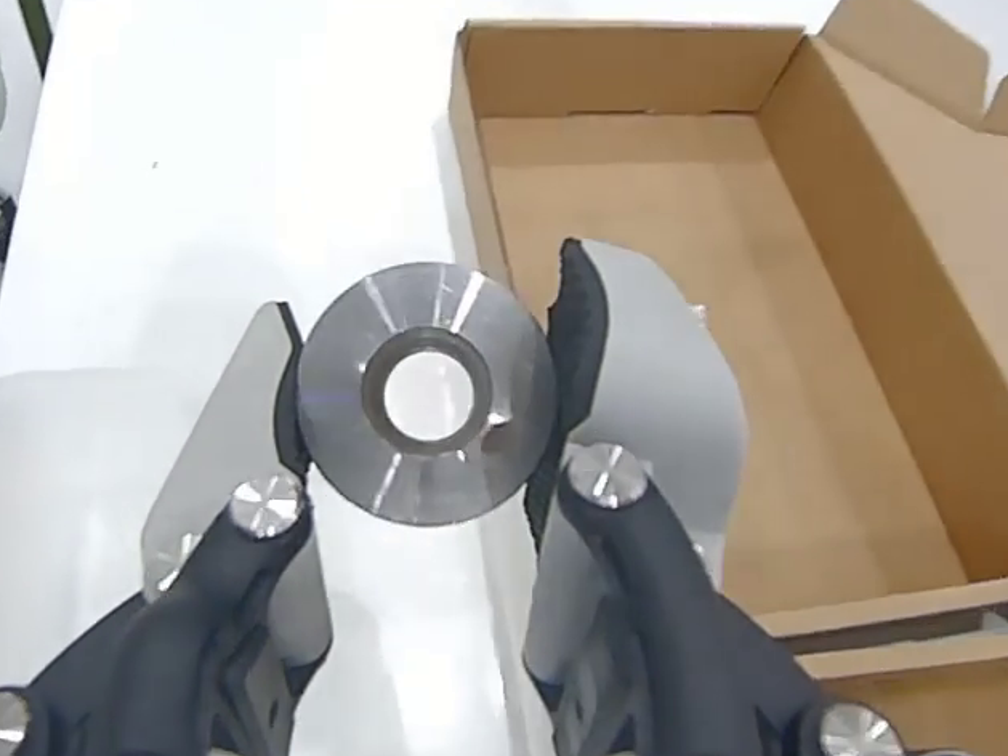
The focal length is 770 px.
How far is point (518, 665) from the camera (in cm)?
30.7
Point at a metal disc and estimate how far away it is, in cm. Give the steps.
Pixel: (499, 414)
Edges: (300, 401), (553, 387)
Apparent size = sqrt((553 - 300)^2 + (401 - 387)^2) = 253 px
Actual size: about 3.8 cm
Distance = focal length * actual size / apparent size = 770 * 3.8 / 253 = 11.6 cm
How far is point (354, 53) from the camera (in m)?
0.493
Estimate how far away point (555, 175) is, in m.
0.452
